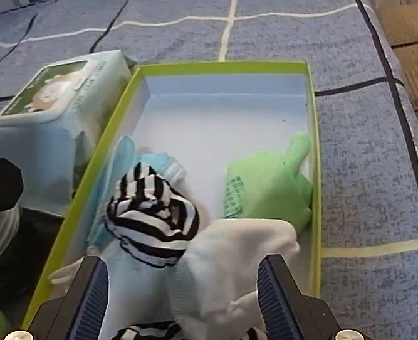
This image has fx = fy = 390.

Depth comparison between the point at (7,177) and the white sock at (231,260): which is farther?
the white sock at (231,260)
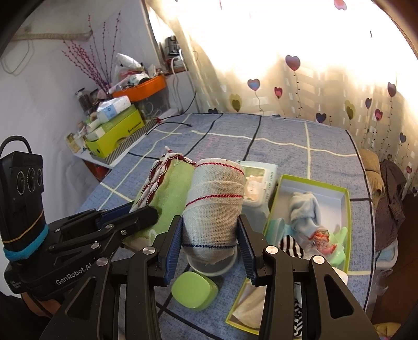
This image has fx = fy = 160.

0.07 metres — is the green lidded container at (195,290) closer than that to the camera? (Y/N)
N
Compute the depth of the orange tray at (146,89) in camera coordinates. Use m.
0.634 metres
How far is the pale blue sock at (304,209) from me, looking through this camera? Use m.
0.214 metres
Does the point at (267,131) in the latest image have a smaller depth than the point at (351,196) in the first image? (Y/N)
N
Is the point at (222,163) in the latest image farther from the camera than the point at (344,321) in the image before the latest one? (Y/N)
N
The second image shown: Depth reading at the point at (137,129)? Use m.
0.654 metres
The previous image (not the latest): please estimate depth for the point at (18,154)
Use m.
0.248 metres
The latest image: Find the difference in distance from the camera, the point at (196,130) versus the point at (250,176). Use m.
0.287 metres
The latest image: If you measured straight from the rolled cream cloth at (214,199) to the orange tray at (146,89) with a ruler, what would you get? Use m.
0.740 metres
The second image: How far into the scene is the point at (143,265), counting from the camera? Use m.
0.066 metres
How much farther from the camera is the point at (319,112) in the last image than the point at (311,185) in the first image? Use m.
0.234 metres
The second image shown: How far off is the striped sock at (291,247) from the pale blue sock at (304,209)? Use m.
0.066 metres
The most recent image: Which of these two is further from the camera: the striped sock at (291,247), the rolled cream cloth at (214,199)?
the striped sock
